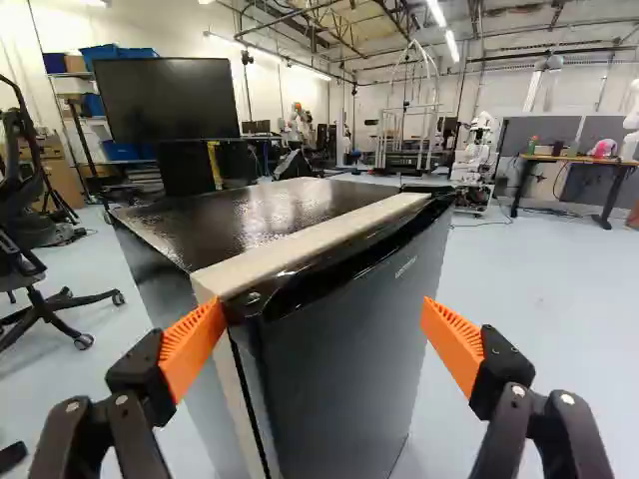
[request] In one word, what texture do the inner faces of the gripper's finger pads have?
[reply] Ridged
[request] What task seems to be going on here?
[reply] The gripper seems to be reaching for the door of a mini fridge, perhaps to open or close it.
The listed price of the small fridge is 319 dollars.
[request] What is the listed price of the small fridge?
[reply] 319 dollars
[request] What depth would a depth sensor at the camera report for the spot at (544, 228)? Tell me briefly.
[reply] The depth is 104.0 in.
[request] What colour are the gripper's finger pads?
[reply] The gripper's finger pads are orange.
